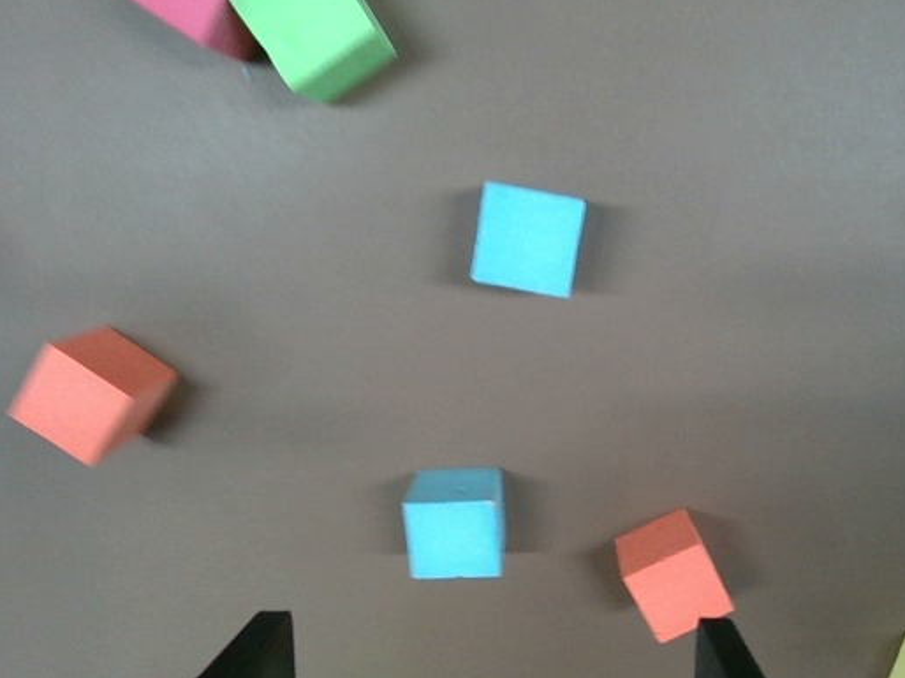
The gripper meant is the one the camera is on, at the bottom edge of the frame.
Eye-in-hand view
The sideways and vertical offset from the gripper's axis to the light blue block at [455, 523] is 4.8 cm left and 5.4 cm down.
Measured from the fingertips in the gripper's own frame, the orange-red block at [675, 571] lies 10.5 cm right, 9.0 cm down and 30.8 cm forward.
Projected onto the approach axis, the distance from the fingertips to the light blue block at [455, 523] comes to 30.0 cm.
